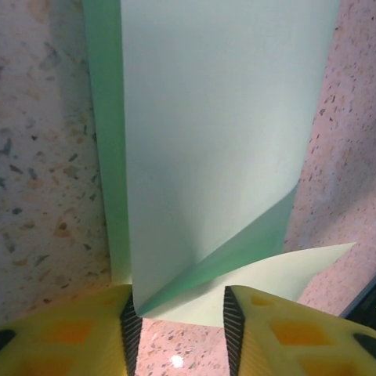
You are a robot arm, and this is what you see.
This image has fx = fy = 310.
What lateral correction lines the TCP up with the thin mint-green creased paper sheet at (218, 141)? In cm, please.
1.0 cm to the right.
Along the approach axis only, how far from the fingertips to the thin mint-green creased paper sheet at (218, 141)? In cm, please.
1.7 cm.
